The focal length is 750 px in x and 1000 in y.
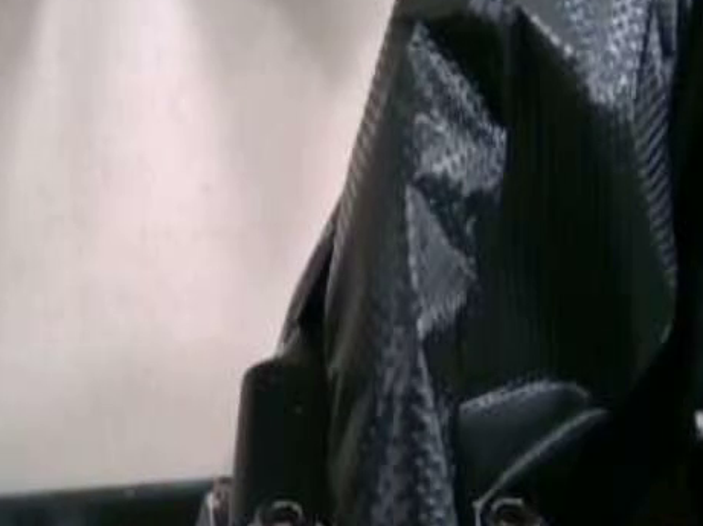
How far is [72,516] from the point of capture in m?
0.52

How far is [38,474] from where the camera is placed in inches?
19.59

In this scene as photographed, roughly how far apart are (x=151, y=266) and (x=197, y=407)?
0.09m

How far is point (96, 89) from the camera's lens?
42.3 centimetres

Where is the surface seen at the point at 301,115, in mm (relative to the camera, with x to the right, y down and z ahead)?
(-32, -69, 474)

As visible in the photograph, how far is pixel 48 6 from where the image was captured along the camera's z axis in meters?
0.40

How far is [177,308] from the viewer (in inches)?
19.32

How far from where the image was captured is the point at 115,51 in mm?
419

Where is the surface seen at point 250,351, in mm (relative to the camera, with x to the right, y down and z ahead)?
(-71, 47, 522)

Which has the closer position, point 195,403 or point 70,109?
point 70,109

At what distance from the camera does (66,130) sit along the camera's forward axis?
1.392ft

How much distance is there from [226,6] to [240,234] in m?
0.11

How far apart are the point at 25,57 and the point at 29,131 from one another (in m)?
0.03

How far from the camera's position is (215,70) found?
17.52 inches

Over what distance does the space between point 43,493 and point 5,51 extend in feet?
0.77
